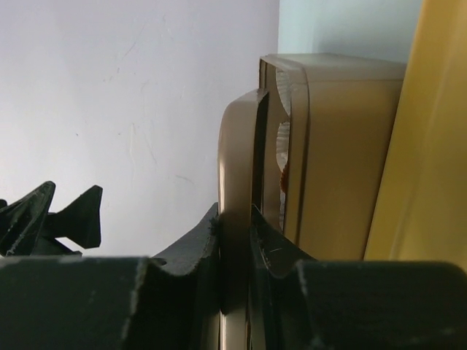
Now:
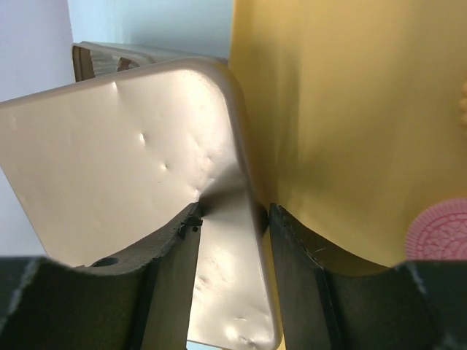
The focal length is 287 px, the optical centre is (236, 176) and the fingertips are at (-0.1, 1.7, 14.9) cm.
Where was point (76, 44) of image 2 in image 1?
[263, 57]
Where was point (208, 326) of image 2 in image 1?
out of view
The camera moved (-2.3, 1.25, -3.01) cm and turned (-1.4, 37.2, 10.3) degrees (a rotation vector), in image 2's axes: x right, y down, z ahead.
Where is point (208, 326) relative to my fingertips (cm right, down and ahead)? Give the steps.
In image 1: out of view, so can't triangulate
Depth by eye ≈ 18.3 cm
Right of the camera = (x − centre x) × depth / focal length = (208 − 236) × 18.3 / 287 = -1.8 cm
Down from the camera = (y − centre y) × depth / focal length = (326 − 176) × 18.3 / 287 = 9.6 cm
Offset = (right, down, depth) − fingertips = (-1.8, 9.6, 18.3) − (-0.1, 1.7, 14.9) = (-1.7, 7.9, 3.4) cm
Between the fingers? no
